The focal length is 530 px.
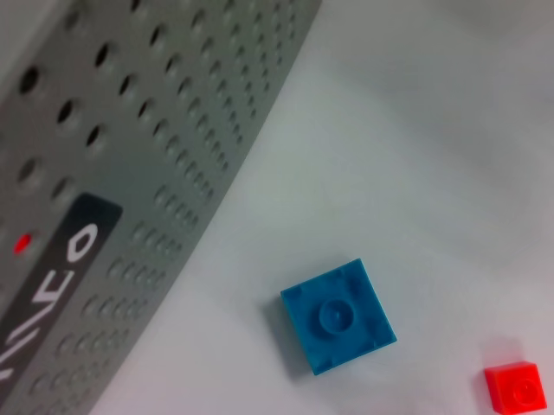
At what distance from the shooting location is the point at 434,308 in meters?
0.20

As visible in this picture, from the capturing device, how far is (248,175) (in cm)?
20.9

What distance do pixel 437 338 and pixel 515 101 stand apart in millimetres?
99

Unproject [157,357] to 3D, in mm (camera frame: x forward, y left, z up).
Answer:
(197, 43, -55)

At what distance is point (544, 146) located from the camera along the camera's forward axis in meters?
0.21

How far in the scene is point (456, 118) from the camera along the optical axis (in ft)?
0.69

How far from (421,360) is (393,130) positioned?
0.09m

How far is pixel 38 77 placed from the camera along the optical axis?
0.07 meters

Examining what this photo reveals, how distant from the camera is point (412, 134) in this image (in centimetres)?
21.0

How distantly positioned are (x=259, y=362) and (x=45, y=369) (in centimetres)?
9.2

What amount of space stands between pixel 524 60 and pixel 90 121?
190 millimetres

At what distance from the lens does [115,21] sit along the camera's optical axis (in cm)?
7.6

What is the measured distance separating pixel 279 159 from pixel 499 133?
0.287 feet

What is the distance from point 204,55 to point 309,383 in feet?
0.42

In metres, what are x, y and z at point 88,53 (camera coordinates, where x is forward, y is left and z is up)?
(0.074, 0.025, 0.022)

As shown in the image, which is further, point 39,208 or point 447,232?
point 447,232

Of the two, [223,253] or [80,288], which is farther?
[223,253]

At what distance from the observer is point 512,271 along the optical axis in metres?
0.20

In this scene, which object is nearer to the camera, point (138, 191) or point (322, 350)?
point (138, 191)

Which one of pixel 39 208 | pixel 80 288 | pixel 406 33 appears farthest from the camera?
pixel 406 33

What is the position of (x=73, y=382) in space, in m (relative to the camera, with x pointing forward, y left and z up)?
(0.143, 0.053, -0.046)

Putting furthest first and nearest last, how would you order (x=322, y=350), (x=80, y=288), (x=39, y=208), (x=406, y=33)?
(x=406, y=33)
(x=322, y=350)
(x=80, y=288)
(x=39, y=208)

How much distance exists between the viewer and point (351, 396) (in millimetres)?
193
